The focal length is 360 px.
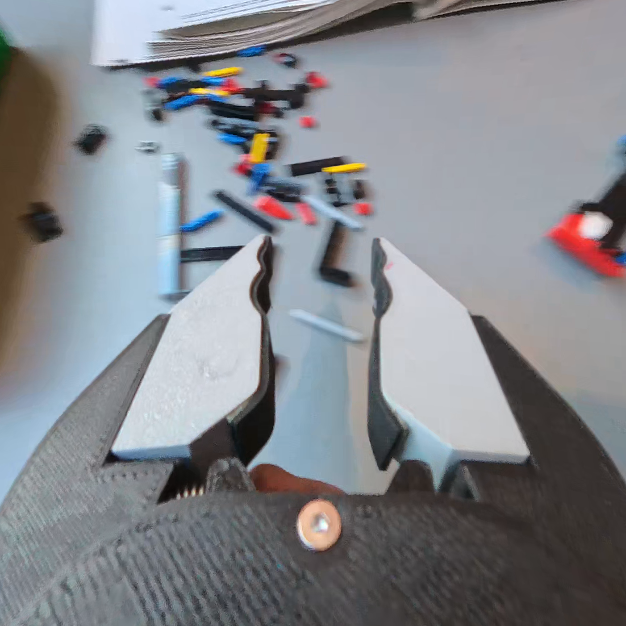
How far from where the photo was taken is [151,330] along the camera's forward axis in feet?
0.30

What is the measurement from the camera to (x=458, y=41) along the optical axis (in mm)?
256

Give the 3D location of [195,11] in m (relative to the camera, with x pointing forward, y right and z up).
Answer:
(0.256, -0.091, 0.237)

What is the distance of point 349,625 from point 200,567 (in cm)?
1.9

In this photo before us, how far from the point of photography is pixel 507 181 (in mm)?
222

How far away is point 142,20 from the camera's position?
26.7 centimetres

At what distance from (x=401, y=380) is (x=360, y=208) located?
0.16m

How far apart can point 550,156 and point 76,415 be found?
0.932ft

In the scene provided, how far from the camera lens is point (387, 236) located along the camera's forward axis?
8.51 inches

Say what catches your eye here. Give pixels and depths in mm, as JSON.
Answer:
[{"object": "thin grey axle", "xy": [326, 325], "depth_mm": 199}]

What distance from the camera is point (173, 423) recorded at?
71 millimetres

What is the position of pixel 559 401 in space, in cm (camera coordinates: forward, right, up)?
(7.3, 4.9, -1.7)

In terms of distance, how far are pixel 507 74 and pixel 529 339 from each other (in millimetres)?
201

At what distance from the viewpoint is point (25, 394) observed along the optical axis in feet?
0.66

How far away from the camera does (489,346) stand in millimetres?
84
